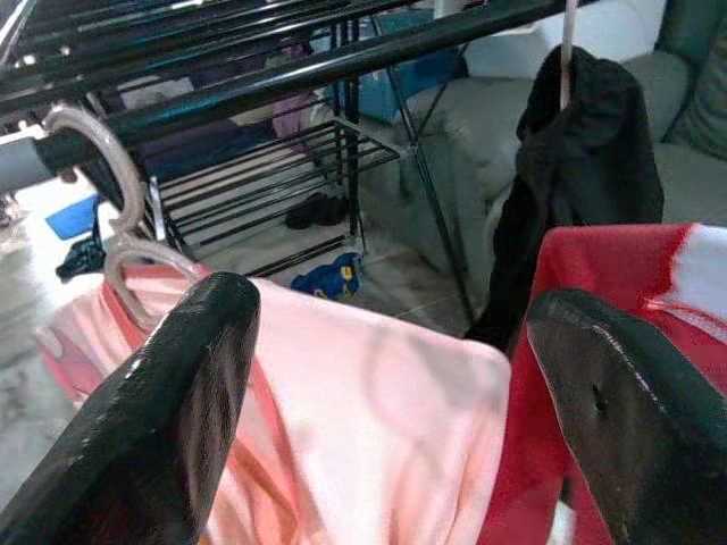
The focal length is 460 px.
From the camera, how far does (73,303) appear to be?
274 mm

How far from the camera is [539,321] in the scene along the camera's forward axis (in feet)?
0.325

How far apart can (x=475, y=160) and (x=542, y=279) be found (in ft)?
2.184

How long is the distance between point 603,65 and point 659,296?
0.214 meters

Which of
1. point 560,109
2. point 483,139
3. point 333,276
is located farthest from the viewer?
point 333,276

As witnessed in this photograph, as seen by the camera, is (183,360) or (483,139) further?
(483,139)

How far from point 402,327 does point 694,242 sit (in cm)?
14.6

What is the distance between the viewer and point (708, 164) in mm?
854

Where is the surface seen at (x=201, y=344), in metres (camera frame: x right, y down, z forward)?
(-0.025, 0.011, 0.070)

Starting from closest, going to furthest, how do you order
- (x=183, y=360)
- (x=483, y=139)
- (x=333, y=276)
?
(x=183, y=360) < (x=483, y=139) < (x=333, y=276)

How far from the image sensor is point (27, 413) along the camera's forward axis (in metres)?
1.196

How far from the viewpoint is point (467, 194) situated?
3.091ft

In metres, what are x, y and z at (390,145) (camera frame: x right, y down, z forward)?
(0.045, -0.246, 0.896)

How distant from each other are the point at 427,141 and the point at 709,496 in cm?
96.0

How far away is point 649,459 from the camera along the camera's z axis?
6.4 cm

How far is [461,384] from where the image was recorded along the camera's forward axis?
0.260 metres

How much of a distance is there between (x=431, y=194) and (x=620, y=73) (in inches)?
22.00

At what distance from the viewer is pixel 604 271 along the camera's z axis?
0.215 meters

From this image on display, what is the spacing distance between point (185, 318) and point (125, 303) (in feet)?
0.711

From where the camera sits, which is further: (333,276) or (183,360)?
(333,276)

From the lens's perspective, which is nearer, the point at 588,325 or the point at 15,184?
the point at 588,325

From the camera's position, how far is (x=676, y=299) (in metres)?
0.193

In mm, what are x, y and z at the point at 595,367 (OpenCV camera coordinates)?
(38, 16, 76)
